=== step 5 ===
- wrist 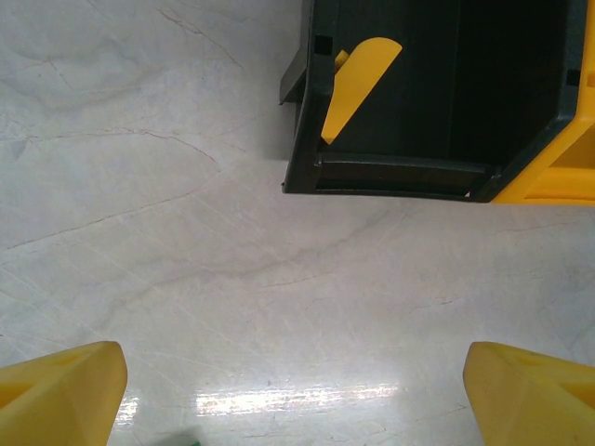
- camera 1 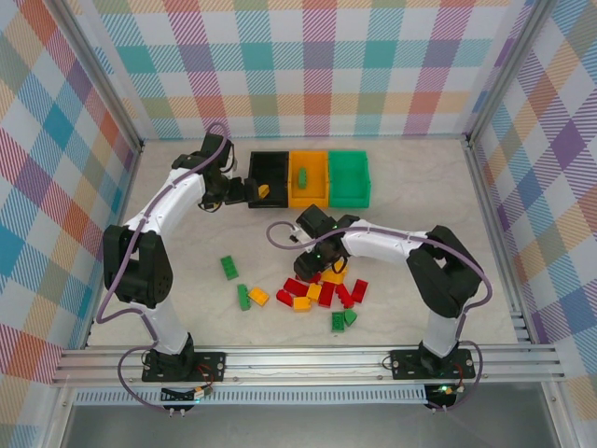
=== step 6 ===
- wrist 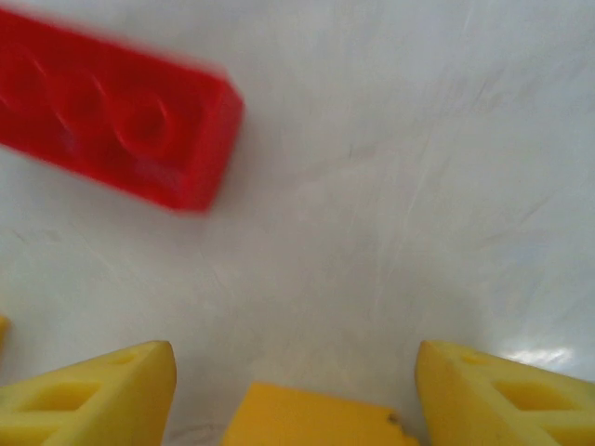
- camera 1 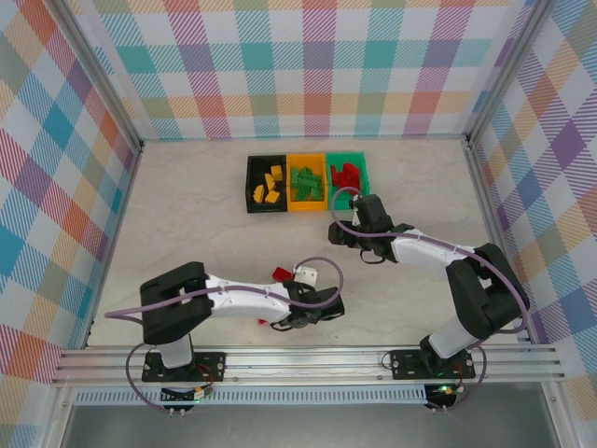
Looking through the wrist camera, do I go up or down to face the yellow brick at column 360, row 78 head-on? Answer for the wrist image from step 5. Shift up, then it points at the yellow brick at column 360, row 78.
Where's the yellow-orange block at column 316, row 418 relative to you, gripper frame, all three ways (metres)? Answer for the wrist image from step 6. The move is 0.005 meters right, 0.007 meters down and 0.010 meters back.
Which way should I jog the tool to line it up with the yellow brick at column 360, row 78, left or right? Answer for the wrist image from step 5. Pretty sure it's right.
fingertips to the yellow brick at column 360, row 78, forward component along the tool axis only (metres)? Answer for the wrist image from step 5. Approximately 0.128 meters.
